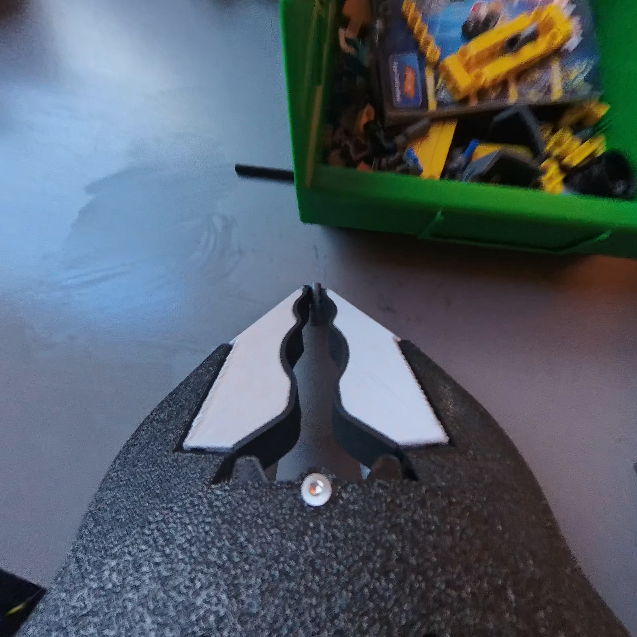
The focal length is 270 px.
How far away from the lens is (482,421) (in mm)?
69

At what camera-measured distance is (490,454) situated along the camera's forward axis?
0.203 feet

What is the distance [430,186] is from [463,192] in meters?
0.015

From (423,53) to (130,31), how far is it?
0.658 ft

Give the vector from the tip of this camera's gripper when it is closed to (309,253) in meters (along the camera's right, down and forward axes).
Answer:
(-0.005, -0.027, 0.014)

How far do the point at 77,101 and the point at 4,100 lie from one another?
45 millimetres

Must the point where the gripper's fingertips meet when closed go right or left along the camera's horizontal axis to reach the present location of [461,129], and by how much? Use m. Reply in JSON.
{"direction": "right", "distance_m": 0.091}

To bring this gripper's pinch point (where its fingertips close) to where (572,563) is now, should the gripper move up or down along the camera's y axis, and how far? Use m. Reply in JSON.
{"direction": "down", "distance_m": 0.056}

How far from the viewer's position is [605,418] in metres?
0.159

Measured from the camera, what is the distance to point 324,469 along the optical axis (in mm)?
145

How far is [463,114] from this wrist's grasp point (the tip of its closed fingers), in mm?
138

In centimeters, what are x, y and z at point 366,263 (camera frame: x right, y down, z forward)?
(3.0, -3.5, 16.8)

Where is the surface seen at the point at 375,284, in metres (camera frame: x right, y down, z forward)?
(0.035, -0.021, 0.166)

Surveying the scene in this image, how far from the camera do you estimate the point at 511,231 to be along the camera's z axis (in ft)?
0.432

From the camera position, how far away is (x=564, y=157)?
164mm

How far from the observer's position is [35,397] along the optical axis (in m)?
0.143

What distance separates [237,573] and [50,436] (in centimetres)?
16.4

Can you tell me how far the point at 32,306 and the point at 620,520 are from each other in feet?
1.153

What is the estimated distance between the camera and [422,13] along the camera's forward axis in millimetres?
159

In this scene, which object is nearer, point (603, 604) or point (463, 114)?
point (603, 604)

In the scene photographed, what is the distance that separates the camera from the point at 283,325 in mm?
105

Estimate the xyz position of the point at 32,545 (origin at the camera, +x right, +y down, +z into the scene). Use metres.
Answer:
(-0.140, 0.112, 0.131)

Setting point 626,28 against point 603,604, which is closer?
point 603,604

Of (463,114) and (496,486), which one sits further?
(463,114)

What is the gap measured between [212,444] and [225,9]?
11.38 inches
